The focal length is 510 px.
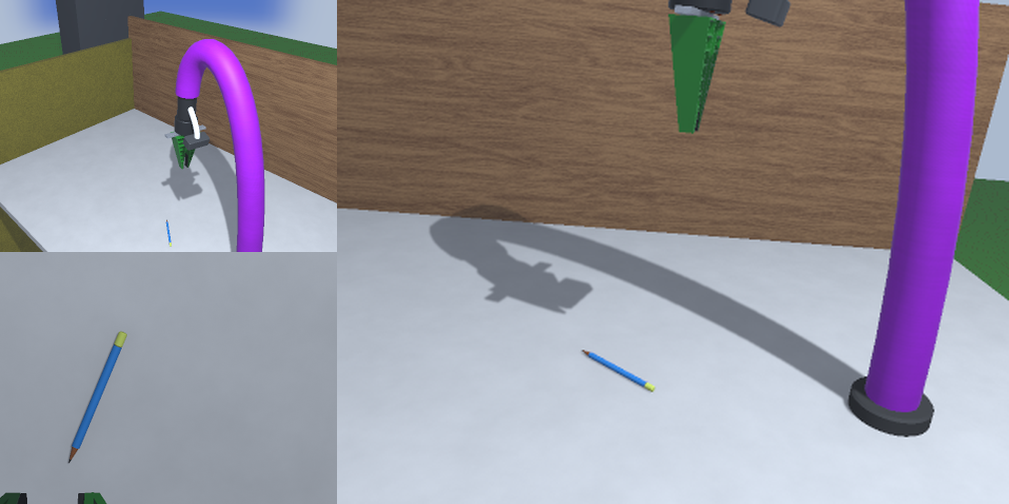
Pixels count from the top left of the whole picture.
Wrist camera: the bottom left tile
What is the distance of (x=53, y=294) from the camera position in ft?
1.253

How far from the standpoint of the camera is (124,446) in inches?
16.61

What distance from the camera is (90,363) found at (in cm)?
40.0

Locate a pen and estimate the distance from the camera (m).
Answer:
(98, 392), 0.400 m

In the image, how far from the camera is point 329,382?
435 mm

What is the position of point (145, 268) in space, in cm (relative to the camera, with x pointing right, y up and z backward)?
(-1.8, 8.4, -38.8)

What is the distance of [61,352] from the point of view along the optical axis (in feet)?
1.292

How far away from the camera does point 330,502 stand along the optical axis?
0.463 meters

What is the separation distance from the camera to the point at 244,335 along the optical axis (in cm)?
41.4

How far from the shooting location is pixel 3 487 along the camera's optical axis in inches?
16.32

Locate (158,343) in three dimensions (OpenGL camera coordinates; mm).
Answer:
(-8, 27, -405)
